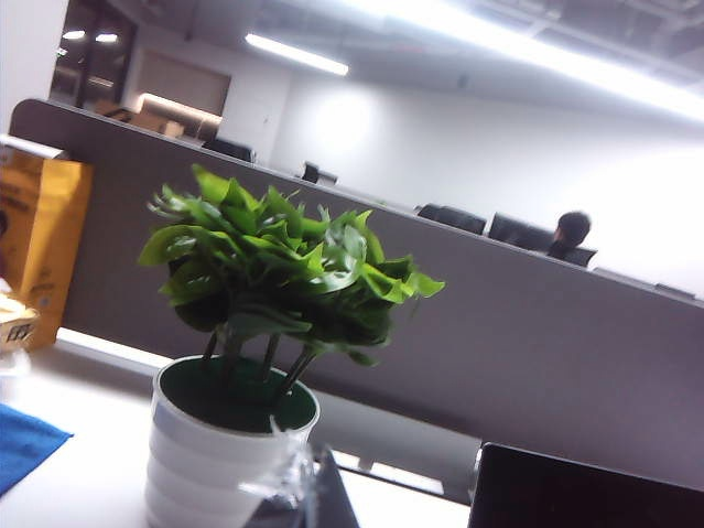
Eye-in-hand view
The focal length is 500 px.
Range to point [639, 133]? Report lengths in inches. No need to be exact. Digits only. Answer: 198
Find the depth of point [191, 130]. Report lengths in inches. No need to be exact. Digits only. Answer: 217
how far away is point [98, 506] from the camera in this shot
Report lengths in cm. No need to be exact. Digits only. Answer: 48
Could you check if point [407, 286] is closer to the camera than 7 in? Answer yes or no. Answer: No
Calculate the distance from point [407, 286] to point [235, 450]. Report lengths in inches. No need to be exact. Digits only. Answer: 8
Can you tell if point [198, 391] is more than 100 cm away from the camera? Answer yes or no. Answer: No
